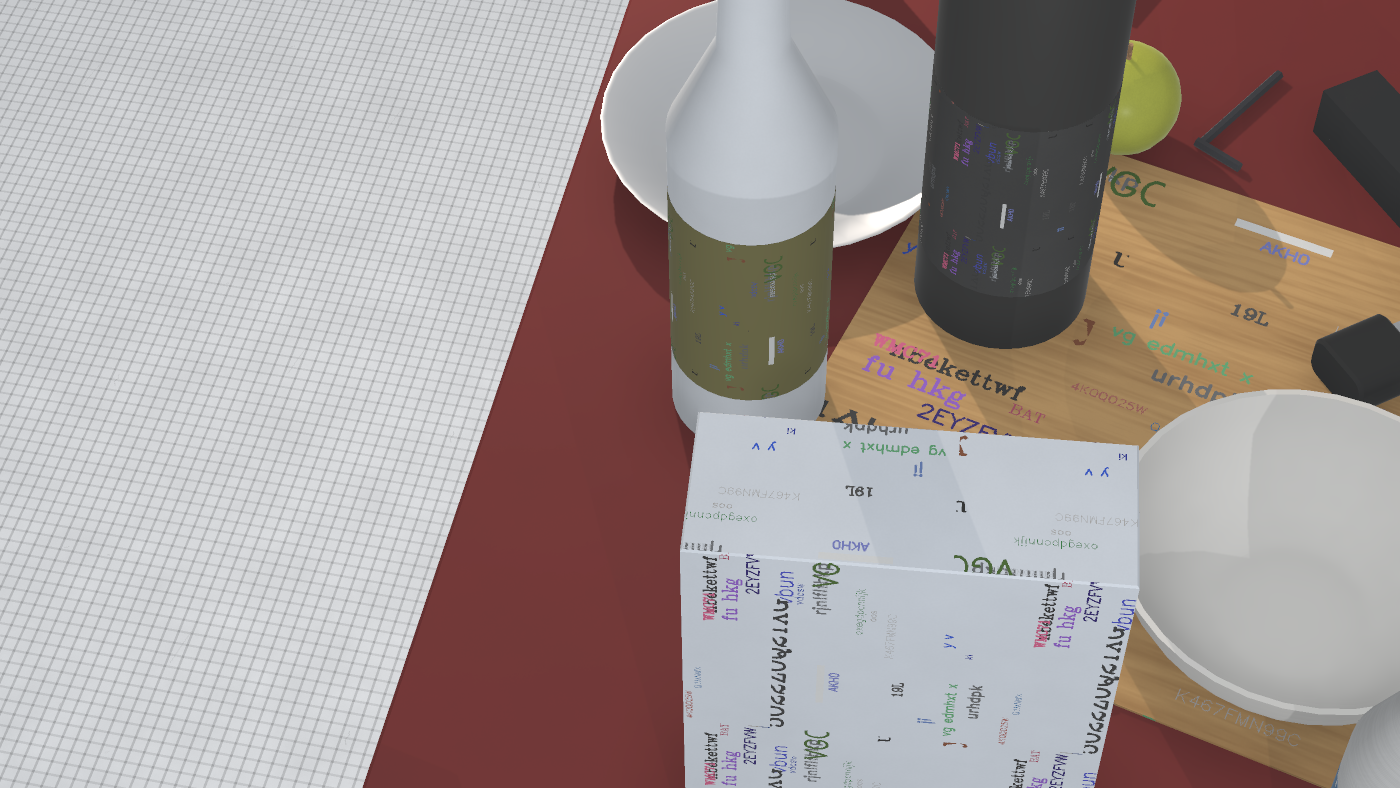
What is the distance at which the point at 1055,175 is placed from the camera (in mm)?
1176

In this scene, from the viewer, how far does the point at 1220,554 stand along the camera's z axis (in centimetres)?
118.8

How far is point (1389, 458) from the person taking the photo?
3.870ft

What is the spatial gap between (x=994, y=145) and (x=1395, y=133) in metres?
0.28

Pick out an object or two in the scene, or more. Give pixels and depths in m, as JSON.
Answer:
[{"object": "box", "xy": [902, 605], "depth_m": 0.937}]

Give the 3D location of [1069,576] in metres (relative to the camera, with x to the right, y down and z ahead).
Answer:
(0.133, 0.066, 0.915)

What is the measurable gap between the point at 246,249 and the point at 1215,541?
1476mm

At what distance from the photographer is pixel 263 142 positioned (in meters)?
2.57

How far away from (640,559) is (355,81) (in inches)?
59.79

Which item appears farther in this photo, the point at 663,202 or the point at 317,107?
the point at 317,107

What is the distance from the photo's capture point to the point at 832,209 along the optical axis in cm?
113.8

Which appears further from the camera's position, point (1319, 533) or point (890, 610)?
point (1319, 533)

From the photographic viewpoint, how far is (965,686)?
97.6cm

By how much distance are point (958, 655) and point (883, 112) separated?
0.48 meters

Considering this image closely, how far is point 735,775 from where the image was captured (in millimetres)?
1047

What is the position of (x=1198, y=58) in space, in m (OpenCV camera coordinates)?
(0.276, -0.186, 1.403)

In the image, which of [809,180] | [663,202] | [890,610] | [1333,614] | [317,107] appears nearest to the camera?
[890,610]

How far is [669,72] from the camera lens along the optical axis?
1.38 metres
